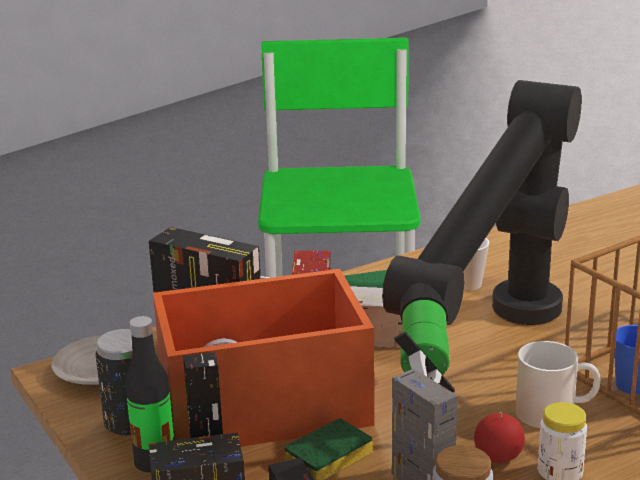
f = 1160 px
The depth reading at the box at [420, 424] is 156 centimeters.
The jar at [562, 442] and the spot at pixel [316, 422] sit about 37 centimeters from each other.
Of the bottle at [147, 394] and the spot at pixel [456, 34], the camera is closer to the bottle at [147, 394].
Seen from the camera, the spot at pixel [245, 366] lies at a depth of 167 centimeters.
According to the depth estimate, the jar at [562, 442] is 158 centimeters from the camera.
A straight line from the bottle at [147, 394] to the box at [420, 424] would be 38 centimeters long.
